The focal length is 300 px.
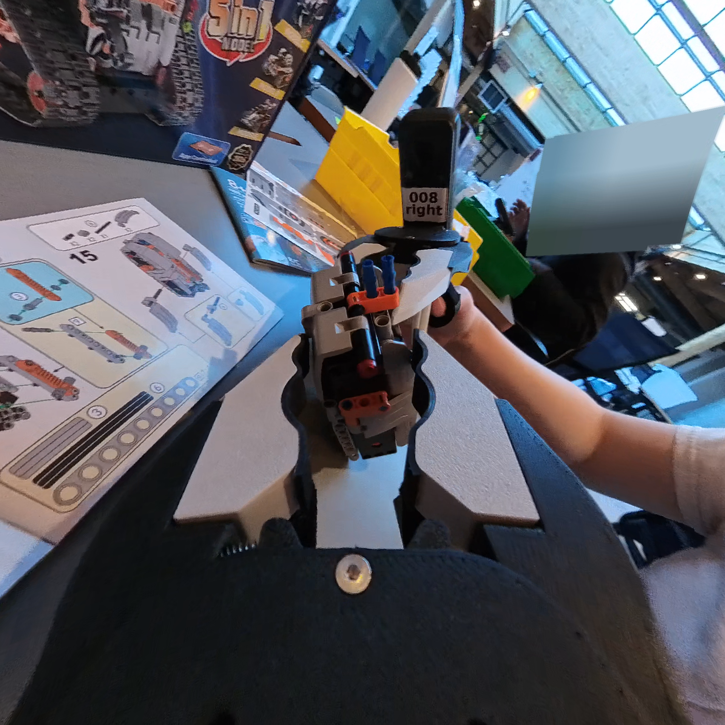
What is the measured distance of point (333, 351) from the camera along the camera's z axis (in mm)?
117

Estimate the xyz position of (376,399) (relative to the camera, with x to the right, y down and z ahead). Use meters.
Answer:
(0.006, 0.016, 0.129)

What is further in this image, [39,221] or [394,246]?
[394,246]

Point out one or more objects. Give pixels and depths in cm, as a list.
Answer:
- open instruction booklet (110, 333): 14.8 cm
- grey table (98, 172): 20.5 cm
- yellow bin (361, 172): 45.1 cm
- toy box (137, 59): 18.5 cm

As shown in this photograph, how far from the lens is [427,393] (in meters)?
0.10

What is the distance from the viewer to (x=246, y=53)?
0.752ft

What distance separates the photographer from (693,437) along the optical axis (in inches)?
12.28

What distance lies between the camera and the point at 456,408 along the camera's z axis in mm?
89

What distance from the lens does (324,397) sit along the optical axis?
134 millimetres

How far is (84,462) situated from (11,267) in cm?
10.0

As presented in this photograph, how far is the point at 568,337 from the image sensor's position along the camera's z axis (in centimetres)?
108.8

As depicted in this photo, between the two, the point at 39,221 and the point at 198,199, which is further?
the point at 198,199

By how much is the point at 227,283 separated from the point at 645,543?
7.191ft

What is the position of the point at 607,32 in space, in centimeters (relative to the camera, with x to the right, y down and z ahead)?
(341.0, -459.8, 423.5)

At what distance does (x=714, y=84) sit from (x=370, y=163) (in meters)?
7.14

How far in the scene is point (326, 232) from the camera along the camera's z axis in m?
0.39

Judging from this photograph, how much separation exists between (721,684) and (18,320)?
17.89 inches

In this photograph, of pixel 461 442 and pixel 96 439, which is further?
pixel 96 439
